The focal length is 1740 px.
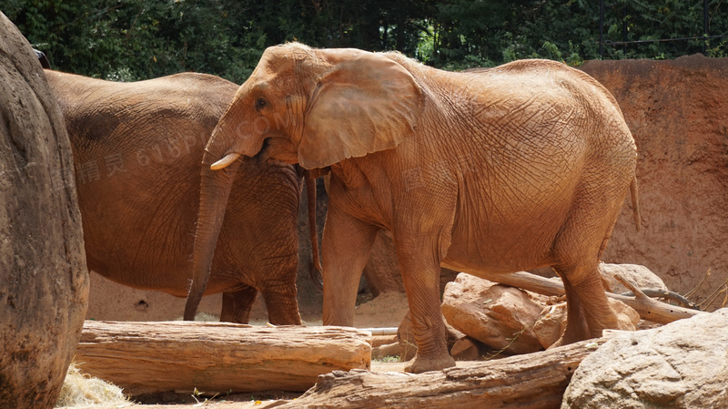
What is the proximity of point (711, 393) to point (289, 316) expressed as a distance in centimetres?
710

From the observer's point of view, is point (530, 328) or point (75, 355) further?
point (530, 328)

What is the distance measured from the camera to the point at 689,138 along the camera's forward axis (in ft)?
69.2

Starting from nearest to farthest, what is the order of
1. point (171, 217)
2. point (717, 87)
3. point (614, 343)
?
point (614, 343) < point (171, 217) < point (717, 87)

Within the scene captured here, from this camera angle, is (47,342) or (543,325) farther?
(543,325)

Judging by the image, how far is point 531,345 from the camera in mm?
15352

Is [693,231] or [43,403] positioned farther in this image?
[693,231]

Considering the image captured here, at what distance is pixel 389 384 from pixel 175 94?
6.01m

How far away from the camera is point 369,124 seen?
12.1 meters

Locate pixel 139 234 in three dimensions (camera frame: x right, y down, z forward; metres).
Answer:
(-1.82, 0.24, 14.08)

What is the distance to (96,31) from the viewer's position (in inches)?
877

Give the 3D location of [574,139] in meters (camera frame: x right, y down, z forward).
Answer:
(1.63, -0.50, 13.48)

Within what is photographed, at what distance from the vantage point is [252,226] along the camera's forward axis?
13.8 m

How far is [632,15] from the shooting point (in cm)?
2334

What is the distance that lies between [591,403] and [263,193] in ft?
20.6

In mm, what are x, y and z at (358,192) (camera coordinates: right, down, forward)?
(-43, -86, 12672)

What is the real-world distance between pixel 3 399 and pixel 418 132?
617cm

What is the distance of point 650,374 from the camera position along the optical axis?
25.3 ft

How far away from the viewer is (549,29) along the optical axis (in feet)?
78.7

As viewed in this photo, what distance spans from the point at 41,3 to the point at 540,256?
9427 millimetres

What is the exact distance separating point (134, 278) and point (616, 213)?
401cm

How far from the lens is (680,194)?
69.8 ft

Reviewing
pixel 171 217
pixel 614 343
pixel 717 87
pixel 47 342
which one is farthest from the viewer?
pixel 717 87
